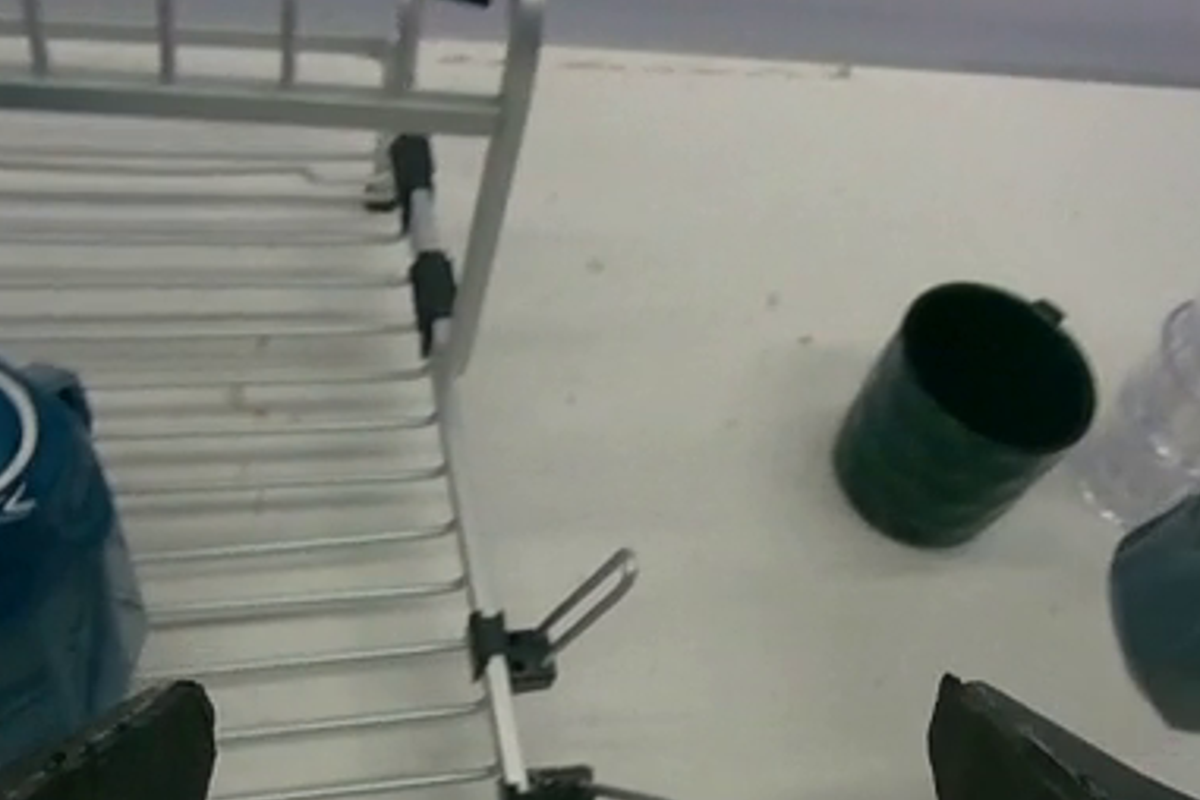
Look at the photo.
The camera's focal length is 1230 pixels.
Since the dark green mug won't move, the rack @ (162, 203) must go to the right in the image to meet it.
The dark green mug is the target; the vertical direction the rack @ (162, 203) needs to travel in the image is down.
